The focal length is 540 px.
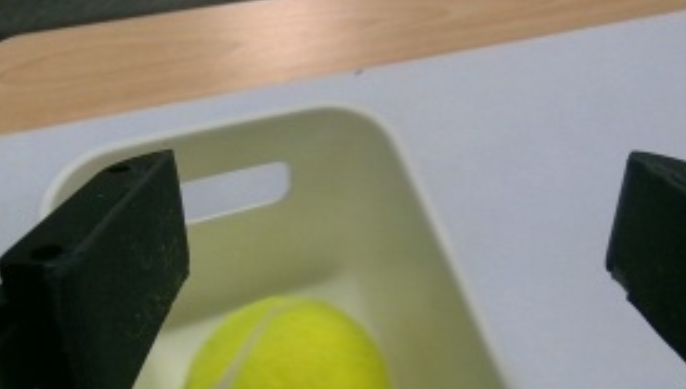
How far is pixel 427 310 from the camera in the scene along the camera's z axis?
15.5 centimetres

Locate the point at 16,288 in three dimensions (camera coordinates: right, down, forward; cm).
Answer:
(-4.1, 1.2, 6.8)

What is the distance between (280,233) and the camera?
205 mm

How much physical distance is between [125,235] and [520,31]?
35.6 centimetres

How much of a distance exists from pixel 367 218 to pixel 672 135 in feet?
0.712

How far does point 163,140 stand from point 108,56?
0.215 m

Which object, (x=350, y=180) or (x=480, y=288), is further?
(x=480, y=288)

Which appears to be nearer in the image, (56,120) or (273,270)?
(273,270)

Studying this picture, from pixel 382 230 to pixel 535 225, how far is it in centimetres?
11.6

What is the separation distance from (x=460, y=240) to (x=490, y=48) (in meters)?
0.141

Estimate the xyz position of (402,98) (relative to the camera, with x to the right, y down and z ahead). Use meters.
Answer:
(0.034, -0.053, 0.303)

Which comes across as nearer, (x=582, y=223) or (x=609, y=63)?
(x=582, y=223)

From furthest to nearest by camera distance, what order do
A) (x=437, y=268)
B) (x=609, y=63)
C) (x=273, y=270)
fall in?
(x=609, y=63) > (x=273, y=270) > (x=437, y=268)

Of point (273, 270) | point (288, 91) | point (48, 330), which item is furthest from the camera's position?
point (288, 91)

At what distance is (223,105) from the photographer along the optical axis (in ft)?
0.973

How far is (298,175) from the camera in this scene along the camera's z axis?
0.186 meters

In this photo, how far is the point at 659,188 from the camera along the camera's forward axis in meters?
0.086

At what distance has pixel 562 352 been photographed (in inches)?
8.71

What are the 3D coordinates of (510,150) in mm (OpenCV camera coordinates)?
(89, -23, 285)

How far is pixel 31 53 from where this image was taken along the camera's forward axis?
1.107 feet

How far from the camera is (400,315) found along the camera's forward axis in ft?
0.581

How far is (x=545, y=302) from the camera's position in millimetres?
235

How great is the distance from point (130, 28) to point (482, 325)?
1.039ft
